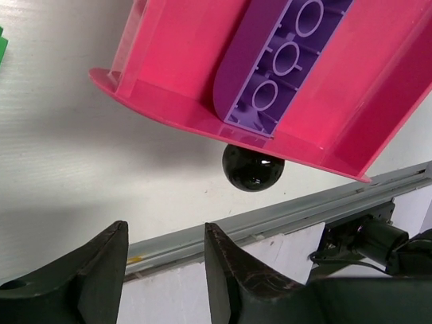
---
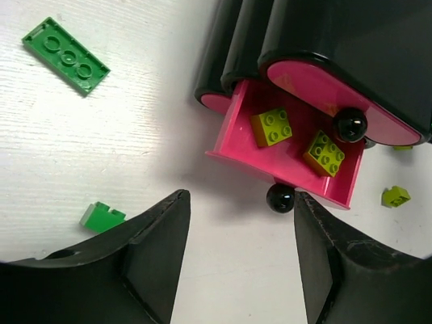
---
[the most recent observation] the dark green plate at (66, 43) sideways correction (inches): left 6
